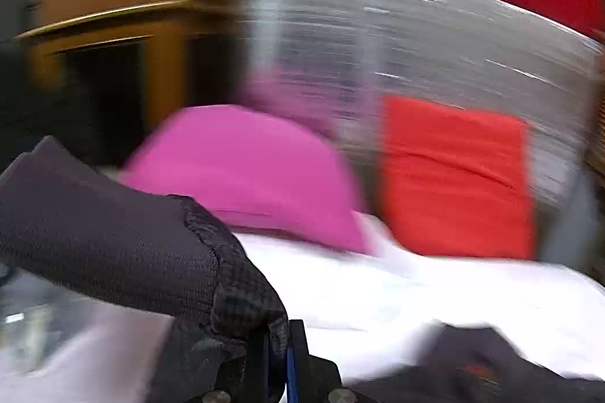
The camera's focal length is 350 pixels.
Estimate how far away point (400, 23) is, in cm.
68.3
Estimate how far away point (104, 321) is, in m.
0.490
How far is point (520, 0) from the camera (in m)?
0.560
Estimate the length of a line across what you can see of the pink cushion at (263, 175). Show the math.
Physical size ≈ 35.8 cm
Opposite edges: (145, 140), (359, 204)
Apparent size = √((359 − 145)² + (204 − 140)²) = 223 px
